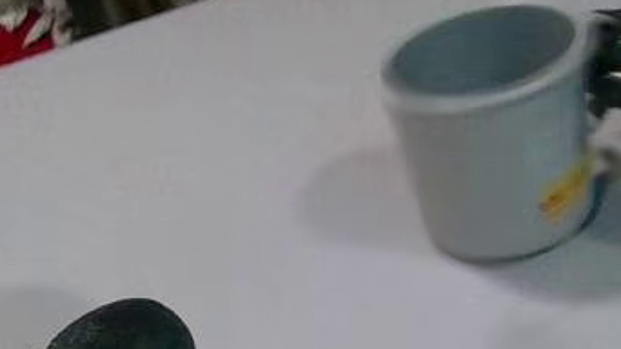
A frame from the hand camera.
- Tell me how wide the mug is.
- 73 millimeters
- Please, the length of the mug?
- 103 millimeters
